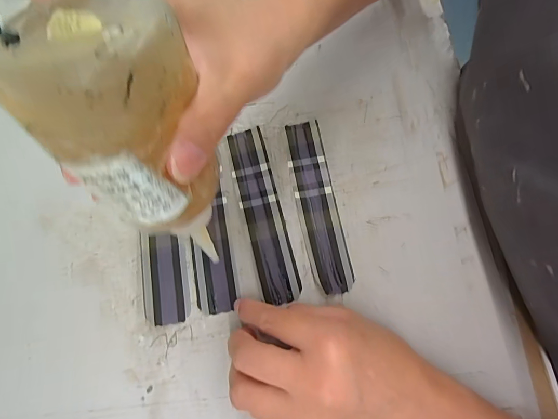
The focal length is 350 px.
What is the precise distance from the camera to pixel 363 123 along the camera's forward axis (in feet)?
0.980

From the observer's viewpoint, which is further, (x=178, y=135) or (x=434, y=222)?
(x=434, y=222)

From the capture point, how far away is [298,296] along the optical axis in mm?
259

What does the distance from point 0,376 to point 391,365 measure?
25.6 cm

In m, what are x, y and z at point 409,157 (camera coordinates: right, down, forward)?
(0.108, -0.043, 0.288)

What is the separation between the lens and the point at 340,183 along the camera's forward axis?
282 millimetres

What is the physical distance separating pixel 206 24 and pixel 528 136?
0.605 feet

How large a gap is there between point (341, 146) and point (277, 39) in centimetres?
13.2

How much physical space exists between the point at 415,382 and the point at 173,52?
0.686ft

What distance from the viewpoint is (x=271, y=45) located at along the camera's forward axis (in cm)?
17.1

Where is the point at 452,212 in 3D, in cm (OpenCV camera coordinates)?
(13.7, 0.3, 27.6)

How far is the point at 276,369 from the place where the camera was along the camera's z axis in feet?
0.632

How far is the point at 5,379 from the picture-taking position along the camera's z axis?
0.770 feet

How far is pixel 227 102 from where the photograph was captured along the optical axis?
0.490 feet

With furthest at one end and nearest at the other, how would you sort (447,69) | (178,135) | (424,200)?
1. (447,69)
2. (424,200)
3. (178,135)

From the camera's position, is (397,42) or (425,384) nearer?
(425,384)

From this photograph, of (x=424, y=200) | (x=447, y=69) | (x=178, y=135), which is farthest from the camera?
(x=447, y=69)

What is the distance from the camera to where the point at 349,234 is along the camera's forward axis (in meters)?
0.272

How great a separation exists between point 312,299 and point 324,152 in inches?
4.71

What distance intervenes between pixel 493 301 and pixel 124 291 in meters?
0.271

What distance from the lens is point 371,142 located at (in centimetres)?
29.2

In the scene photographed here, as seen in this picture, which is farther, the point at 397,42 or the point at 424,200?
the point at 397,42

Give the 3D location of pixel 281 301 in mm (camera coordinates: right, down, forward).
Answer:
(2, 68, 257)
